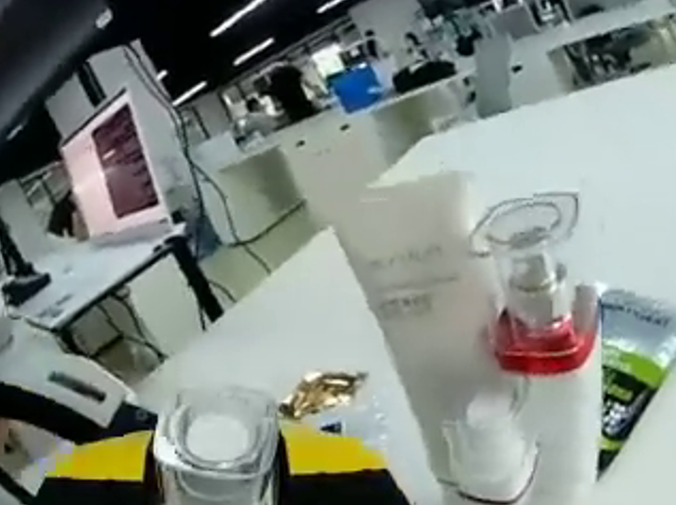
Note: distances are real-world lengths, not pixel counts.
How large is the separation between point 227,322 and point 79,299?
0.21 metres

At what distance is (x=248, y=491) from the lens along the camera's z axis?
9.1cm

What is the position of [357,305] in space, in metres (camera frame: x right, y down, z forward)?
(0.023, 0.059, 0.507)

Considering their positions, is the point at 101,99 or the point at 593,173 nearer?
the point at 593,173

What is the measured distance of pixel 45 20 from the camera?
478 mm

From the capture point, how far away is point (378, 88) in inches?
107.21

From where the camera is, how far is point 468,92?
109.16 inches

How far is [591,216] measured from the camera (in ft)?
1.45

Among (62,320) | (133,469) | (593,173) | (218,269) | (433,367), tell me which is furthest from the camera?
(218,269)

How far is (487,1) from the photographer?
4149 mm

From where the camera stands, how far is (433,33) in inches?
183.16

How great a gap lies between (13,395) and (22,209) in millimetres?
5307

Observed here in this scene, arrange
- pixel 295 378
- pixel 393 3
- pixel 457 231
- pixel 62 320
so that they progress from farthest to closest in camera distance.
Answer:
pixel 393 3, pixel 62 320, pixel 295 378, pixel 457 231

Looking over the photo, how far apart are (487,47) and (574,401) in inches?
85.62

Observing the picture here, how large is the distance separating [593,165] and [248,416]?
60.8 cm

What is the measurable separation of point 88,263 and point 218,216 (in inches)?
119.48

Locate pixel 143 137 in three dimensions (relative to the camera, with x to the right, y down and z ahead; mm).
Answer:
(-283, -173, 609)

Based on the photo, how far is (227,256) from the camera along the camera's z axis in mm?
3645

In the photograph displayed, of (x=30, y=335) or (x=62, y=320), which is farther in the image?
(x=62, y=320)

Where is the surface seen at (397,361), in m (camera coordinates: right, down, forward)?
(0.027, 0.045, 0.187)

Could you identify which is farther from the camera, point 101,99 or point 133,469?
point 101,99

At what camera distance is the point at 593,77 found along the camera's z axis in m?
2.94

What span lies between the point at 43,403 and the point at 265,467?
113mm
